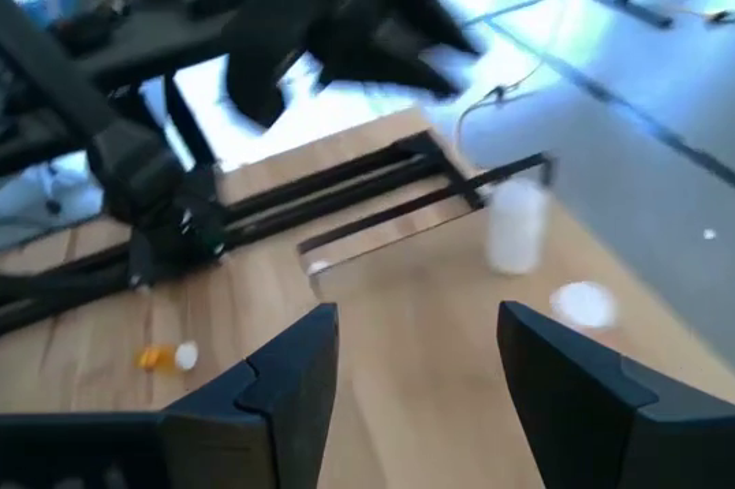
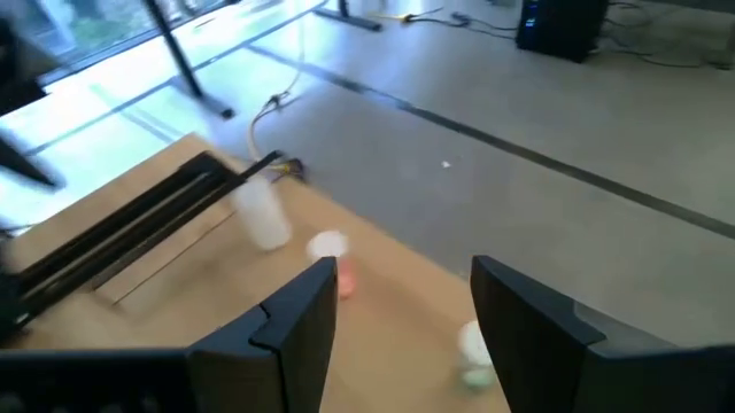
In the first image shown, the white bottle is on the right.
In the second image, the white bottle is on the left.
